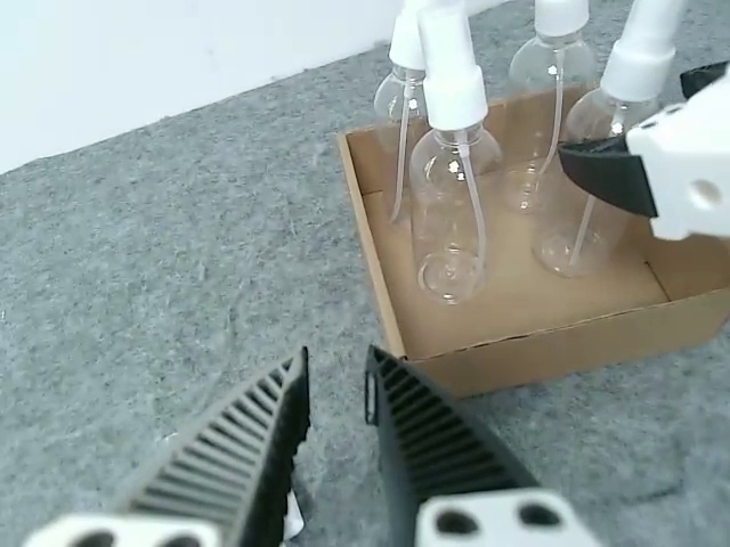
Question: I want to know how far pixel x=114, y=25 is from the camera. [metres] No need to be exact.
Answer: It's roughly 0.40 m from the lens.

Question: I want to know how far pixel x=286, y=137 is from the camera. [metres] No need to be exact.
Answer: It's roughly 0.41 m from the lens.

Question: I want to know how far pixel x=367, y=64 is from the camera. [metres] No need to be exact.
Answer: It's roughly 0.45 m from the lens.

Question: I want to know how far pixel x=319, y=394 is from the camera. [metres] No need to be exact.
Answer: It's roughly 0.28 m from the lens.

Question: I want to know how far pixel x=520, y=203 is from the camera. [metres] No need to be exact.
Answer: It's roughly 0.34 m from the lens.

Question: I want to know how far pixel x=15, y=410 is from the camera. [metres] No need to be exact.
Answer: It's roughly 0.30 m from the lens.

